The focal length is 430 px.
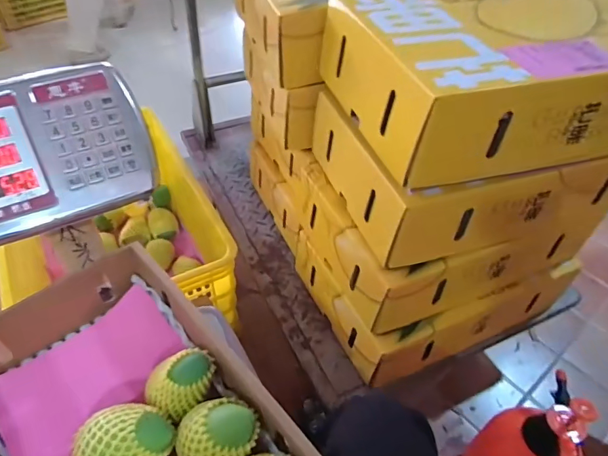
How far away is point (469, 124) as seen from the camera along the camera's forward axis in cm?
47.7

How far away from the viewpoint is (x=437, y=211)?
582 mm

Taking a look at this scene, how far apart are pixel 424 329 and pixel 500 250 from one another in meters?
0.165

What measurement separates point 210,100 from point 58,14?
138.2 centimetres

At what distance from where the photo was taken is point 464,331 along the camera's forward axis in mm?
748

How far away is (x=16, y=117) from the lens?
0.468 metres

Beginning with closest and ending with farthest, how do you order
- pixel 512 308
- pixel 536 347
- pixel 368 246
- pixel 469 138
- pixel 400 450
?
pixel 400 450
pixel 469 138
pixel 368 246
pixel 512 308
pixel 536 347

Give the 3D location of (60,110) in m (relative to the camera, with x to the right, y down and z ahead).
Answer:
(-0.277, -0.133, 0.481)

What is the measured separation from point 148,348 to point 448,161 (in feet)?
1.441

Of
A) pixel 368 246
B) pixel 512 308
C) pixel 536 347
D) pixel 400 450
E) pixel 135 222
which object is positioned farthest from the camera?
pixel 135 222

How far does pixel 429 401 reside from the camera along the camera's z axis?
0.950 m

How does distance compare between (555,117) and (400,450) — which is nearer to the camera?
(400,450)

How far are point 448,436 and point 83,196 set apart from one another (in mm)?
823

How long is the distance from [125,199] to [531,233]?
22.54 inches

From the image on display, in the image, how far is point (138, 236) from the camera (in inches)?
44.27

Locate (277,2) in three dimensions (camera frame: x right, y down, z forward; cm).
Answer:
(-4.2, -33.9, 66.9)

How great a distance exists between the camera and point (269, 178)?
94.8cm

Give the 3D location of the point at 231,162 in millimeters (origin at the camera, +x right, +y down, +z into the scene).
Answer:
(-195, -172, 1145)

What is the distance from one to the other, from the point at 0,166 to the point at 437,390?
908 mm

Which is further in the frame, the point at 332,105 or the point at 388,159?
the point at 332,105

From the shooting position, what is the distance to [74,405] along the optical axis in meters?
0.513

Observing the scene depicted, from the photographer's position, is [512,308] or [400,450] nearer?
[400,450]

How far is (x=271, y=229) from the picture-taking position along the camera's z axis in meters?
0.974
